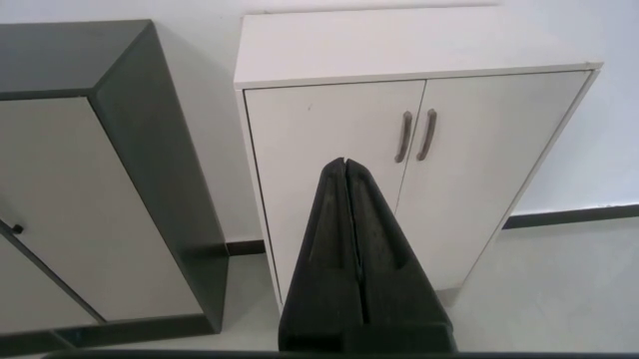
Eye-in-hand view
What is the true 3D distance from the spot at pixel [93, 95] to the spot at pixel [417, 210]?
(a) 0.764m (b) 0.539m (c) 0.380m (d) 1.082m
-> b
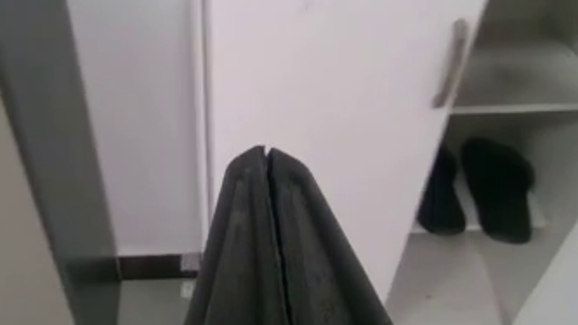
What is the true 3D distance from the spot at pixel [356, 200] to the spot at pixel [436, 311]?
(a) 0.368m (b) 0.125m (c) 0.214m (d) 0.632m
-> a
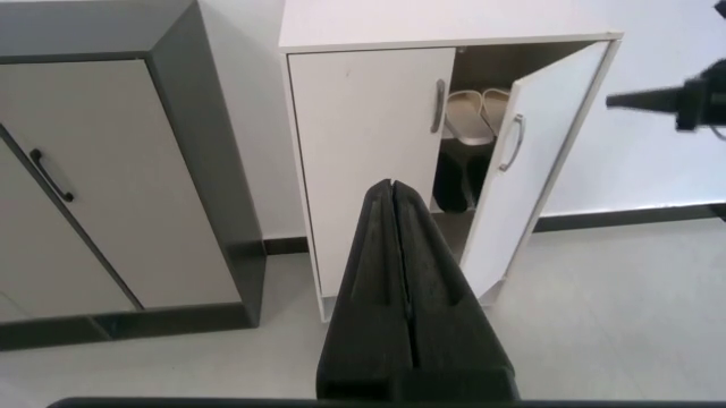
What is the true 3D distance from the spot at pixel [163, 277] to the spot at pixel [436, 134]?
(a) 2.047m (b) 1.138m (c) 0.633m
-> c
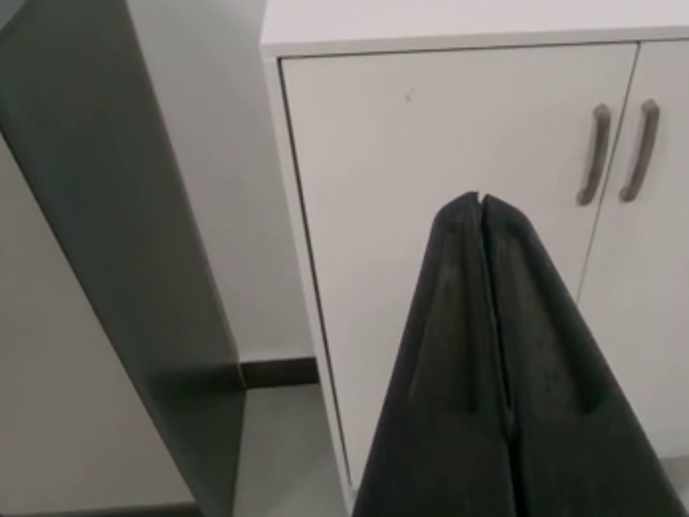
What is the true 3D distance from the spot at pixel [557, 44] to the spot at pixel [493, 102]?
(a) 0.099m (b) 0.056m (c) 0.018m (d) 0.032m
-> b
